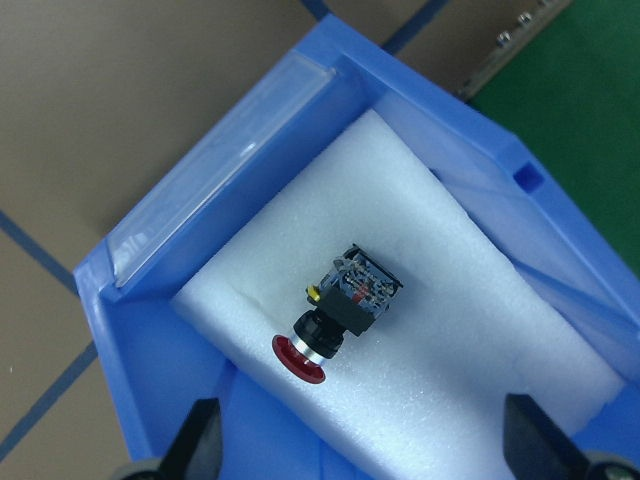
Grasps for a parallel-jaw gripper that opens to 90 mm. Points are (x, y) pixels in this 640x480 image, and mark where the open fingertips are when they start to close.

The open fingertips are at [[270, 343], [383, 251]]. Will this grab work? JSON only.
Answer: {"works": true}

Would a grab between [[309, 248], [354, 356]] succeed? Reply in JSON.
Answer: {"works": false, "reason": "blocked"}

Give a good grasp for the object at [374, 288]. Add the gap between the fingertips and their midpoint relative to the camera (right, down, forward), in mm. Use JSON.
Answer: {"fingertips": [[294, 274], [369, 334]], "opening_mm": 61, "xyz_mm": [6, 39, 285]}

